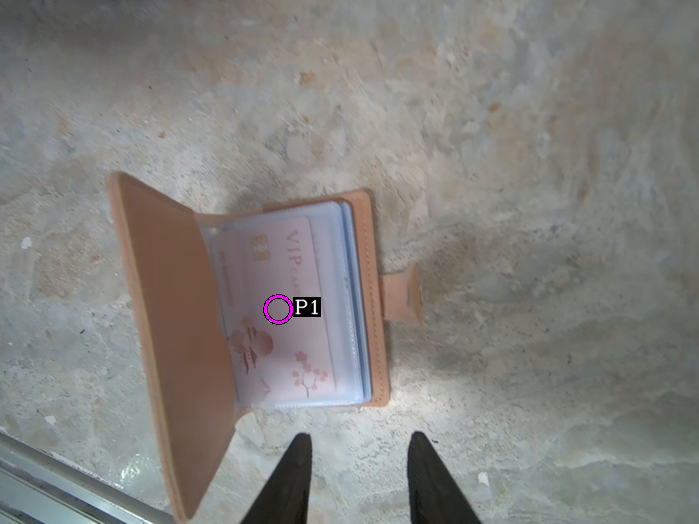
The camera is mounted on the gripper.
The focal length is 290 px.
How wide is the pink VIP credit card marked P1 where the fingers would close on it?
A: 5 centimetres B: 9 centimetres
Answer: A: 5 centimetres
